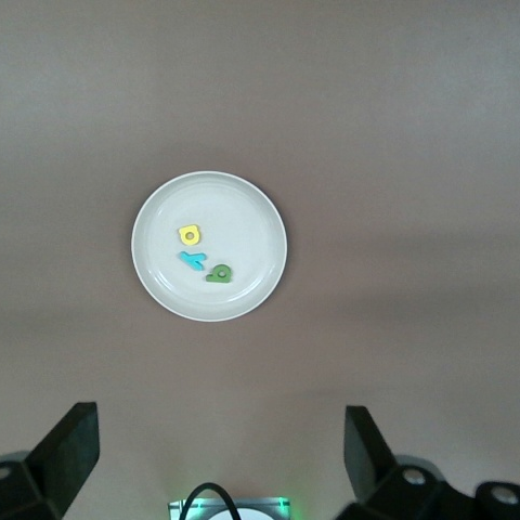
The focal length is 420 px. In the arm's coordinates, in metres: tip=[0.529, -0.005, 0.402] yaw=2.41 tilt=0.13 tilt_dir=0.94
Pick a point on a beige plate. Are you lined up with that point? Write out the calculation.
Beige plate: at (256, 217)
Where the gripper would land: (237, 233)
Error right in the picture ≈ 0.025 m
Error up in the picture ≈ 0.021 m
Picture right, in the arm's axes = (cos(yaw), sin(yaw)) = (cos(2.41), sin(2.41)) = (-0.744, 0.668)
Picture up, in the arm's axes = (-sin(yaw), cos(yaw)) = (-0.668, -0.744)
Move = error right × picture right + error up × picture up = 0.025 × (-0.744, 0.668) + 0.021 × (-0.668, -0.744) = (-0.033, 0.001) m
New position = tip + move = (0.529, -0.005) + (-0.033, 0.001) = (0.496, -0.004) m
Length of the move = √((-0.033)² + 0.001²) = 0.033 m
Lined up (within 0.02 m)? 0.033 ≥ 0.02, so no
